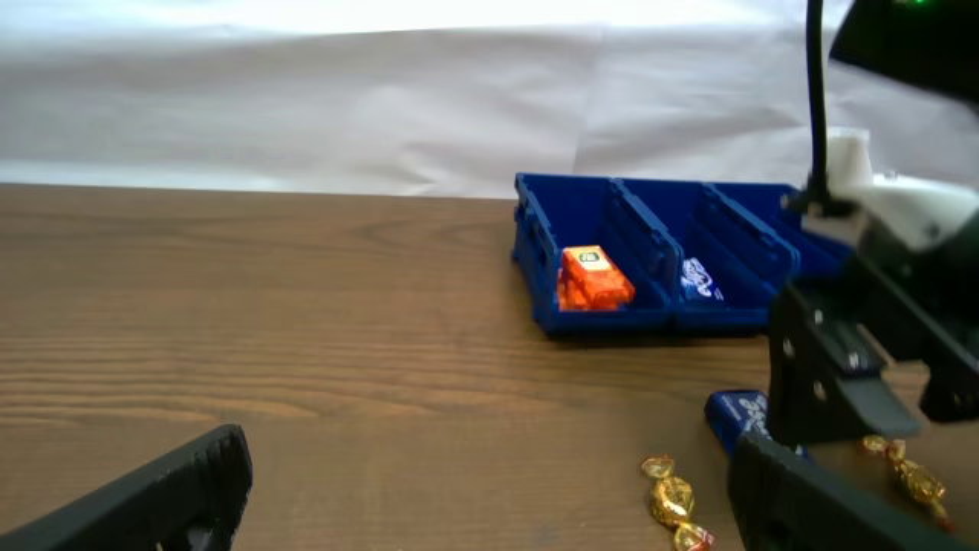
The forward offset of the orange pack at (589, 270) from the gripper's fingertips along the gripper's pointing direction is 29.8 cm.
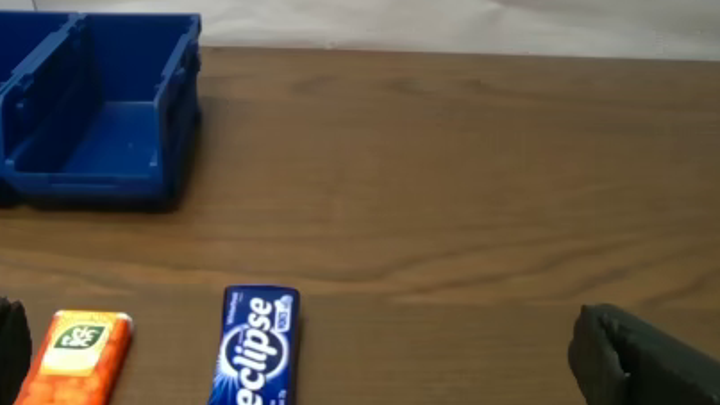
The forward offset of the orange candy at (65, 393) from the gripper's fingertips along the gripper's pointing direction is 8.9 cm.
